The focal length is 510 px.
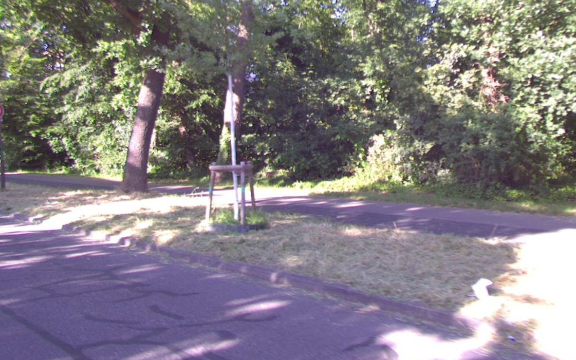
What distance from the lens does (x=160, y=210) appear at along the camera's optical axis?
11.9 m

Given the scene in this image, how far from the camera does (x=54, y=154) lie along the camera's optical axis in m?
35.6

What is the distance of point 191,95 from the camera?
2130 cm

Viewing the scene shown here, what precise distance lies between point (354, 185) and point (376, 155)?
1.28 m

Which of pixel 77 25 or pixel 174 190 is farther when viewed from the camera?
pixel 77 25

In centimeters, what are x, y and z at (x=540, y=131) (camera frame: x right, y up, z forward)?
(647, 120, 1259)

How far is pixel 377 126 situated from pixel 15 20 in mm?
16531

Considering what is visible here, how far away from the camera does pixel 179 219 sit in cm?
1000

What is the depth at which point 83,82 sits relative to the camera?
25.9 m

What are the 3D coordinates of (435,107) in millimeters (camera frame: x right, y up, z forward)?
(4499, 2121, 15113)

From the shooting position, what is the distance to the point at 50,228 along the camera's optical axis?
36.7 feet

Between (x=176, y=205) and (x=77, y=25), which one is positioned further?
(x=77, y=25)

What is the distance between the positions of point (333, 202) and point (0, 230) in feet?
23.6

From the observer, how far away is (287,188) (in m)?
16.9

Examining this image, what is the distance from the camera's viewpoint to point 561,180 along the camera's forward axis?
15.2m

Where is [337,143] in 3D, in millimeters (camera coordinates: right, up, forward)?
(1847, 1327, 18847)

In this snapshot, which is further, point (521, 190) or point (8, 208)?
point (8, 208)

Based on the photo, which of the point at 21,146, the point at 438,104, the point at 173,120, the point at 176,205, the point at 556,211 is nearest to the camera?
the point at 556,211

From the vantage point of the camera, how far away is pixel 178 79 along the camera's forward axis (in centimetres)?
2056

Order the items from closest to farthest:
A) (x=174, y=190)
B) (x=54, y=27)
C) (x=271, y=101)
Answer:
(x=174, y=190), (x=271, y=101), (x=54, y=27)

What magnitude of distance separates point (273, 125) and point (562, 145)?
10.9 m

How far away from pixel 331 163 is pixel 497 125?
7577 millimetres

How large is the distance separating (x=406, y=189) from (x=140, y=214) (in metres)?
7.68
